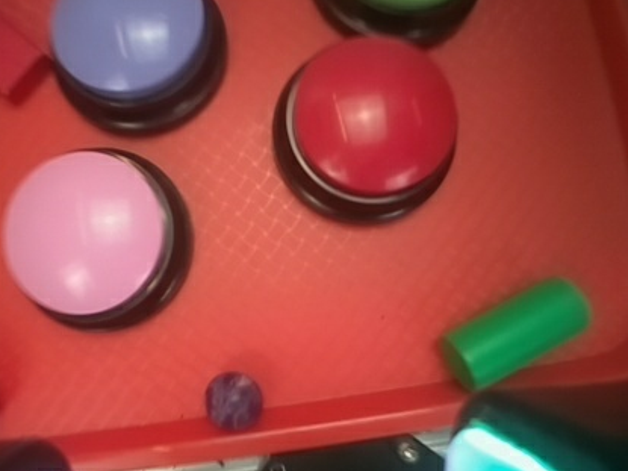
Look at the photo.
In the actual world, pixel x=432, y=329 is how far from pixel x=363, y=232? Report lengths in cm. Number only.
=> 5.8
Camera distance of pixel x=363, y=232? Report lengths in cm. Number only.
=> 25.0
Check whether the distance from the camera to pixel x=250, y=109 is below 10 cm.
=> No.
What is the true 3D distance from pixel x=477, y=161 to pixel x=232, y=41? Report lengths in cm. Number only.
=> 13.8
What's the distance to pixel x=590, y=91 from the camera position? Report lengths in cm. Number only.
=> 27.5
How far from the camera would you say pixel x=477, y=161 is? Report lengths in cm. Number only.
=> 26.2
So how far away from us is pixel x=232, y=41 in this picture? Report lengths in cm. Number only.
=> 25.9
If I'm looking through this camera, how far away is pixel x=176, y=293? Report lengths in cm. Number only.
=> 23.4
